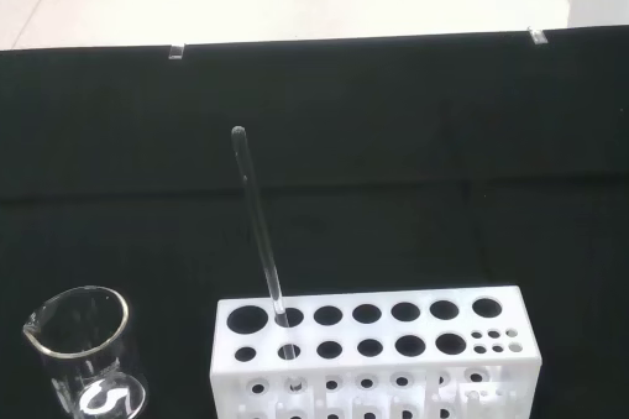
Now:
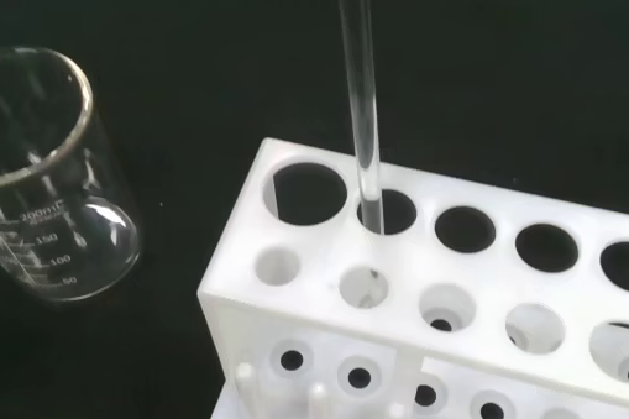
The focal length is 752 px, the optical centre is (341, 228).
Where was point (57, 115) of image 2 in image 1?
[98, 321]
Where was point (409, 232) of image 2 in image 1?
[302, 323]
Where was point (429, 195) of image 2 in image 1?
[308, 306]
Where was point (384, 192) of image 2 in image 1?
[286, 309]
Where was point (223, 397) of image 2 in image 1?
out of view
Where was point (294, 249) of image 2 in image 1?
[250, 345]
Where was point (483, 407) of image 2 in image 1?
[365, 416]
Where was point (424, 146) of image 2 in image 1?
hidden
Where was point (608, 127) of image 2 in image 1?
[392, 264]
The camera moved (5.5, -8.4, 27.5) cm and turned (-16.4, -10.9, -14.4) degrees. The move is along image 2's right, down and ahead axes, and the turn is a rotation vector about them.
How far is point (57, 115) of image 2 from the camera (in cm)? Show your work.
Match in image 1: (98, 321)
Lens distortion: small
With the camera's turn undone = (98, 321) rotated by (16.4, 10.9, 14.4) degrees = (257, 62)
Disparity in x = 257 - 57 = 200 px
Pixels from centre = 257 - 341 = -84 px
Depth = (focal length × move right - pixels from centre × move ahead) / disparity = (752 × 5.5 - (-84) × 27.5) / 200 = (4136 - (-2310)) / 200 = 6446 / 200 = 32.2 cm
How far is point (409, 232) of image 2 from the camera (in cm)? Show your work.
Match in image 1: (302, 323)
Lens distortion: small
With the camera's turn undone = (302, 323) rotated by (16.4, 10.9, 14.4) degrees = (450, 113)
Disparity in y = 113 - 232 = -119 px
Pixels from centre = 113 - 228 = -115 px
Depth = (focal length × move down - pixels from centre × move ahead) / disparity = (752 × (-8.4) - (-115) × 27.5) / (-119) = (-6316.8 - (-3162.5)) / (-119) = -3154.3 / (-119) = 26.5 cm
